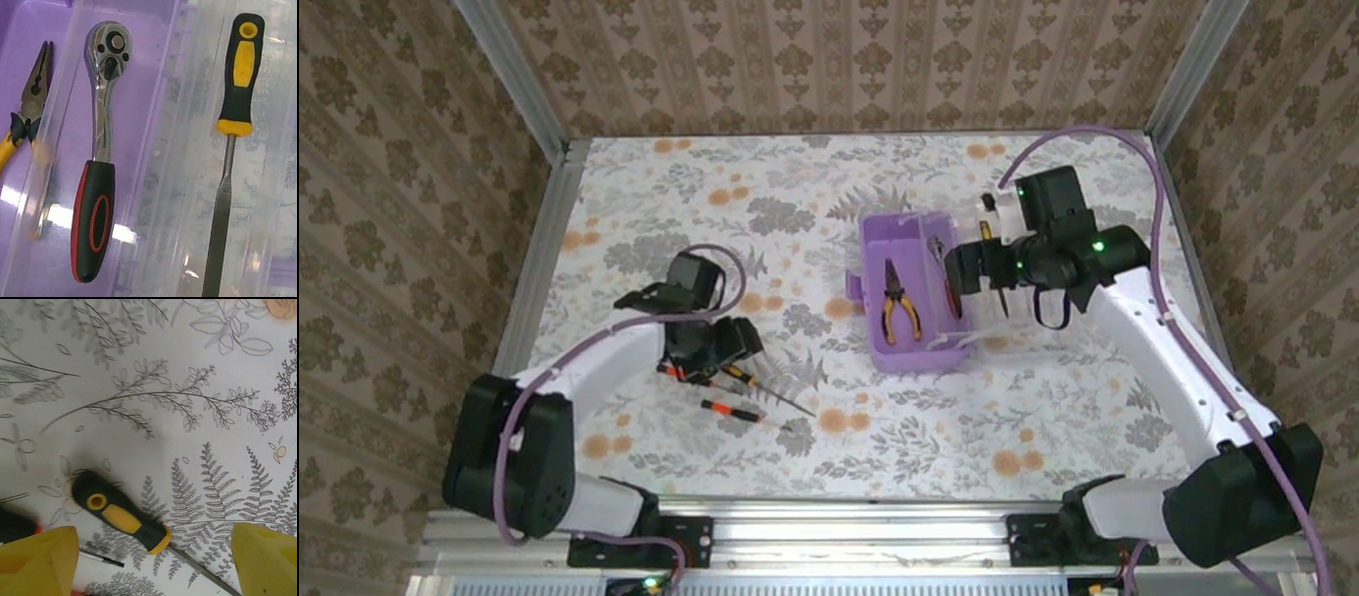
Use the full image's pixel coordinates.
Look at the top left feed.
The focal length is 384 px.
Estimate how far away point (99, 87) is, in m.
0.222
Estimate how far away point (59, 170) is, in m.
0.305
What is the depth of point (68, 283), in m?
0.289
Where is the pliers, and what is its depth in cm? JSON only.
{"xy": [9, 151], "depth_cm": 30.0}
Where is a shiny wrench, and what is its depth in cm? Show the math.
Pixel: (97, 153)
Opposite edges: (83, 283), (110, 21)
Size in the image = sqrt((110 - 83)^2 + (283 - 21)^2) = 263 px
Physical size: about 14.8 cm
Distance = focal length * physical size / size in the image = 384 * 14.8 / 263 = 21.6 cm
